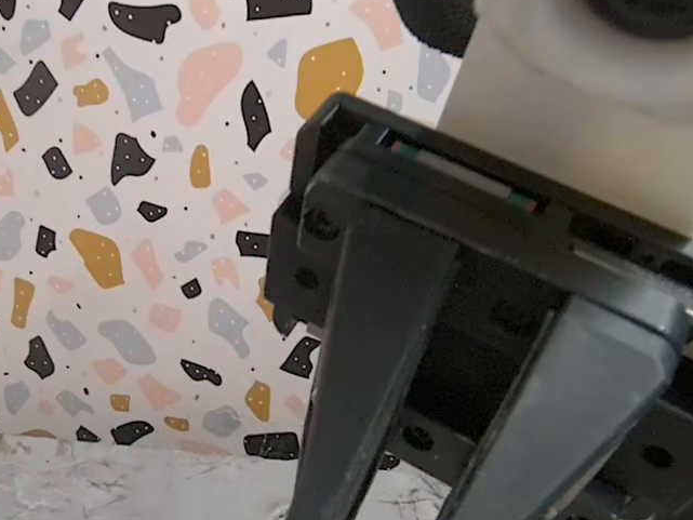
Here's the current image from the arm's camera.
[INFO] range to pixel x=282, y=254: 0.164 meters
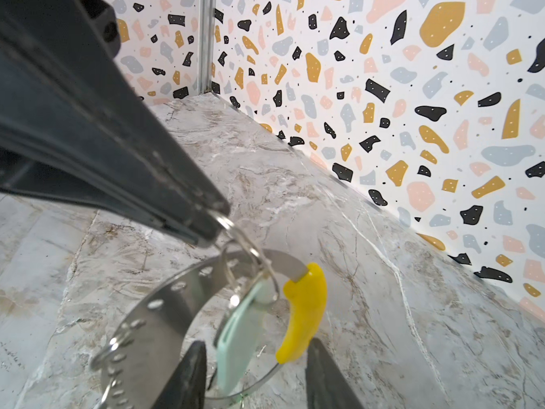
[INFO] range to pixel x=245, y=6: 0.689 meters
